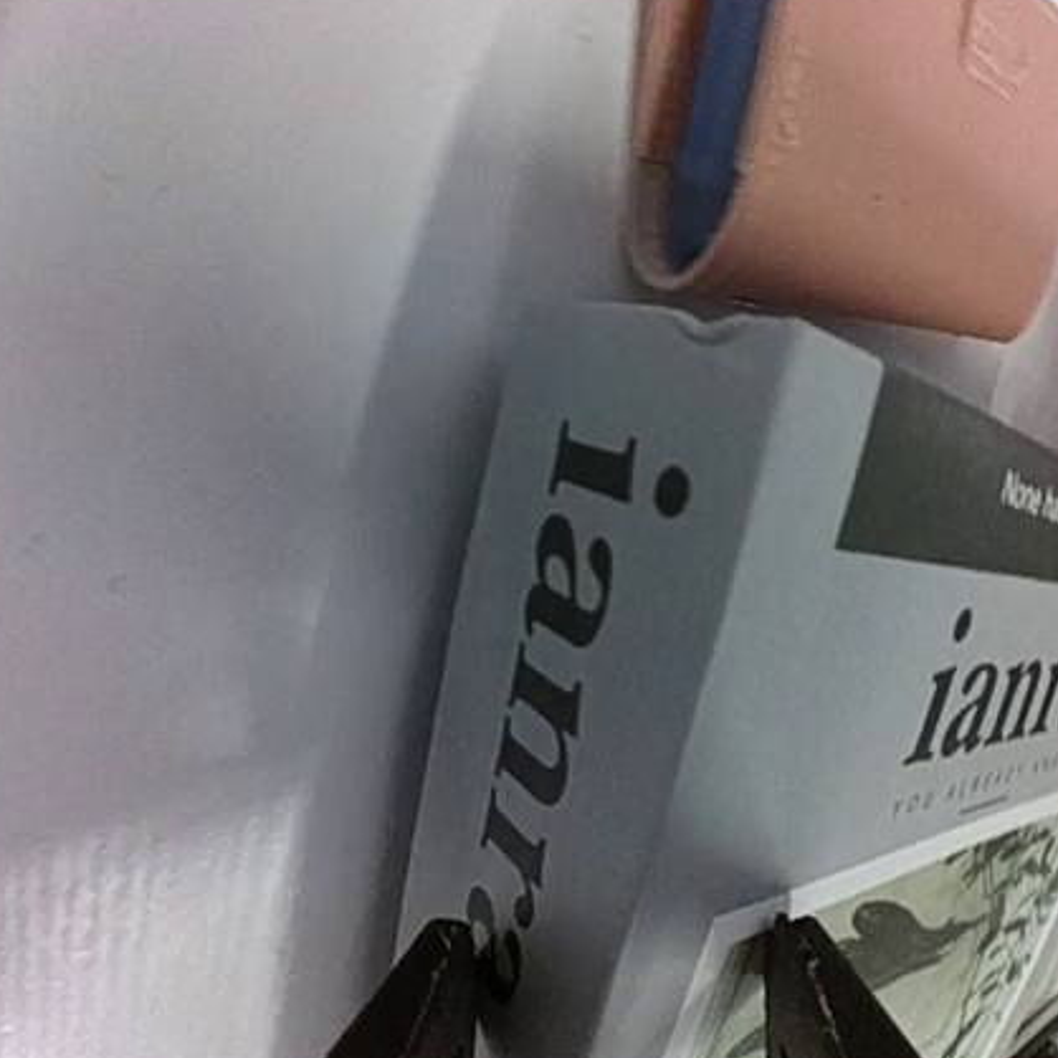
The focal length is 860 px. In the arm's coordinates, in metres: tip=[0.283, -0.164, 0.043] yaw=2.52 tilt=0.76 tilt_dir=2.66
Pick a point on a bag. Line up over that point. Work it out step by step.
Bag: at (864, 92)
Where the gripper would land: (634, 949)
Error right in the image ≈ 0.061 m
Error up in the image ≈ 0.099 m
Image right, in the arm's axes = (cos(yaw), sin(yaw)) = (cos(2.52), sin(2.52)) = (-0.813, 0.582)
Image up, in the arm's axes = (-sin(yaw), cos(yaw)) = (-0.582, -0.813)
Move = error right * image right + error up * image up = 0.061 * (-0.813, 0.582) + 0.099 * (-0.582, -0.813) = (-0.107, -0.045) m
New position = tip + move = (0.283, -0.164) + (-0.107, -0.045) = (0.176, -0.209) m
Length of the move = sqrt((-0.107)^2 + (-0.045)^2) = 0.116 m
Lined up already (within 0.02 m)? 0.116 >= 0.02, so no
